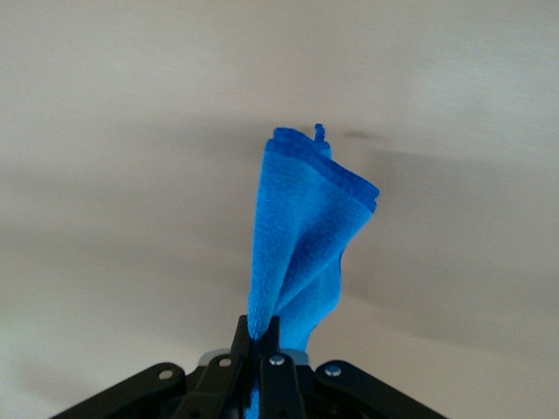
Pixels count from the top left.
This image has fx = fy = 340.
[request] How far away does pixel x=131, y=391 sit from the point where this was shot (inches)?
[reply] That's 4.0 in.
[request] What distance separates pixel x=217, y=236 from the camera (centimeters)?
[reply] Roughly 34.6 cm.
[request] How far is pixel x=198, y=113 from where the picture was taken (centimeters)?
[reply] Depth: 31.7 cm.
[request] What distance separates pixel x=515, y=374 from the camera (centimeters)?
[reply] I'd estimate 29.1 cm.
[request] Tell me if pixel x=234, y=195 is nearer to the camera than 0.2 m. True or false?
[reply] false
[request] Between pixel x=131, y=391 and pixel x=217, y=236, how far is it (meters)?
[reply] I get 0.248 m.
